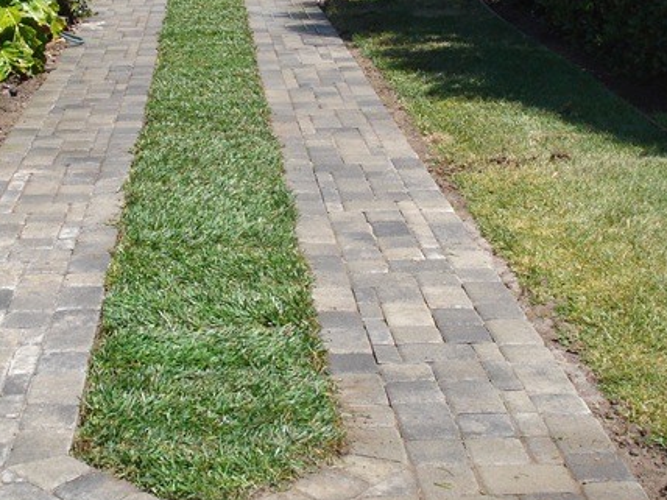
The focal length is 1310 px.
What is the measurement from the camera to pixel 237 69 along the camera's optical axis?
31.4 ft

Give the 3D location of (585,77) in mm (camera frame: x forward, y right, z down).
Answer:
(9231, 1763, -1213)

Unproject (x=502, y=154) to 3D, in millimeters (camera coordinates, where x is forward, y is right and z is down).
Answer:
(7196, 922, -520)

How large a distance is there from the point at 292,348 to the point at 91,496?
114cm

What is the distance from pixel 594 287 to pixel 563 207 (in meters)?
1.03

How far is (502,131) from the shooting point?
25.2ft

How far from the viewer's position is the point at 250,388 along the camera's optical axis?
14.2 feet

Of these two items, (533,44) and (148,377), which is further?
(533,44)

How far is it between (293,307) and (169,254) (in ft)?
2.61

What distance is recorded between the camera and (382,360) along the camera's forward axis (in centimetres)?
461

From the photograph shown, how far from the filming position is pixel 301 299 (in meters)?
5.07

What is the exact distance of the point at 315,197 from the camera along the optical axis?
6.51 meters

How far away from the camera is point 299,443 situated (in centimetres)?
397

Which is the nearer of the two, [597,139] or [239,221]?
[239,221]

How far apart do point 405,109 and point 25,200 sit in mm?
2876

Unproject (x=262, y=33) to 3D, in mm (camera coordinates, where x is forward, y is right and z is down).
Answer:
(11352, -617, -1889)

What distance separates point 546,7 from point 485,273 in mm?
6279

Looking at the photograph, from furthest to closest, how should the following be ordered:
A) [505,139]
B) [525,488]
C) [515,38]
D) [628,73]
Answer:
[515,38] > [628,73] > [505,139] > [525,488]

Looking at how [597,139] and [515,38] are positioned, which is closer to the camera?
[597,139]

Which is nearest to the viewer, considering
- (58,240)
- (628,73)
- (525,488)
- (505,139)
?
(525,488)

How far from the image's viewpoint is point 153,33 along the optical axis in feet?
37.3

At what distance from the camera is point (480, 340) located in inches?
189

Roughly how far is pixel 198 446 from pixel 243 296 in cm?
119
